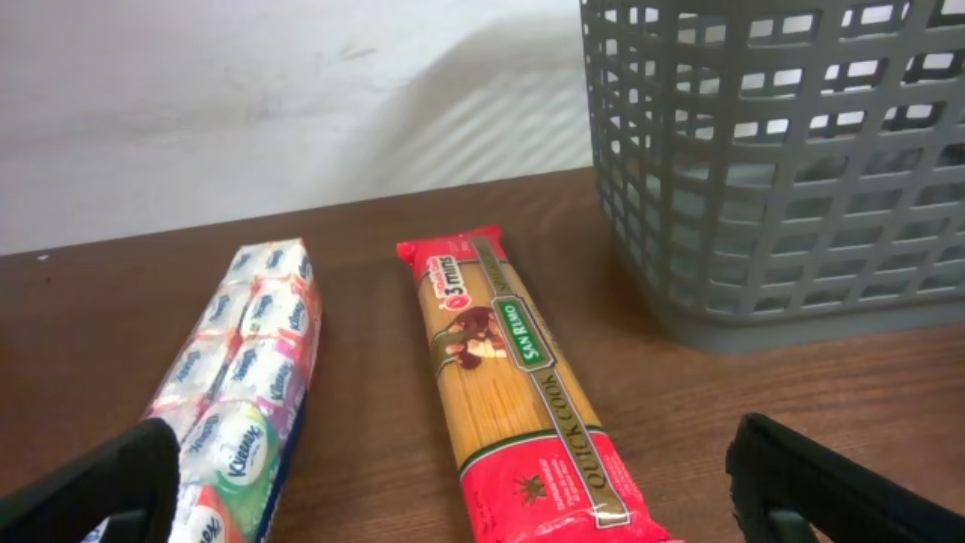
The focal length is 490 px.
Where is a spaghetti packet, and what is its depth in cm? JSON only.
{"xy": [551, 490], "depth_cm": 23.3}
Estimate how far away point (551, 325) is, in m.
0.385
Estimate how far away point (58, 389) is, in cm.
37.7
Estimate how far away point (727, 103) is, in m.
0.227
